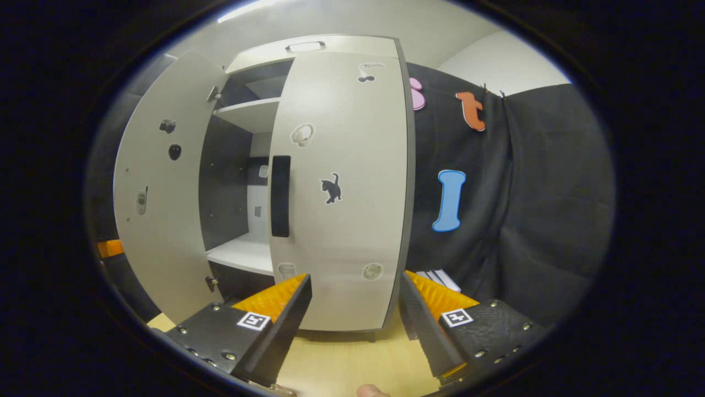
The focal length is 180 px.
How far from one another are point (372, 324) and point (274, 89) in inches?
37.12

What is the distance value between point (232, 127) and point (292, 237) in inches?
18.80

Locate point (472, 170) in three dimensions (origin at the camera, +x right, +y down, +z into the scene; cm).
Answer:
(57.7, -17.6, 69.1)

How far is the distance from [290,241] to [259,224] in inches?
14.37

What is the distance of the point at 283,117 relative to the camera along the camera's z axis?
0.312 meters

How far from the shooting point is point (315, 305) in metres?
0.361

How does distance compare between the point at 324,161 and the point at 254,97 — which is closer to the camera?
the point at 324,161

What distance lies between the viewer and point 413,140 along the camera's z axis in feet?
1.065

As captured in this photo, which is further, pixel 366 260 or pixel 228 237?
pixel 228 237

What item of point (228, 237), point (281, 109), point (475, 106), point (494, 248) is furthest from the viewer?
point (494, 248)

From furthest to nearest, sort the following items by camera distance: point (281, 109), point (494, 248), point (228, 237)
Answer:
point (494, 248), point (228, 237), point (281, 109)

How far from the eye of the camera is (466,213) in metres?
0.735

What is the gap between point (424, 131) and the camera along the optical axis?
67.1 centimetres

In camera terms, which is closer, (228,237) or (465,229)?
(228,237)

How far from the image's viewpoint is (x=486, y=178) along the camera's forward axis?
69.0 cm

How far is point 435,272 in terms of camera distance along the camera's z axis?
0.568 meters

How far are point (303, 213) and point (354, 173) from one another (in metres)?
0.133

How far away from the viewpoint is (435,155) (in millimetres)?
690

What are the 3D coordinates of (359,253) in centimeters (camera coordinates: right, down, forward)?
(1.3, 11.9, 34.8)

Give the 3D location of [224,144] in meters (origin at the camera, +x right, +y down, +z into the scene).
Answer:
(-0.414, -0.214, 0.422)

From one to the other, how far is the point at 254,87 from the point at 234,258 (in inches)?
26.02

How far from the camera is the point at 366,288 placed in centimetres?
35.9

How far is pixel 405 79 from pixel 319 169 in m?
0.325
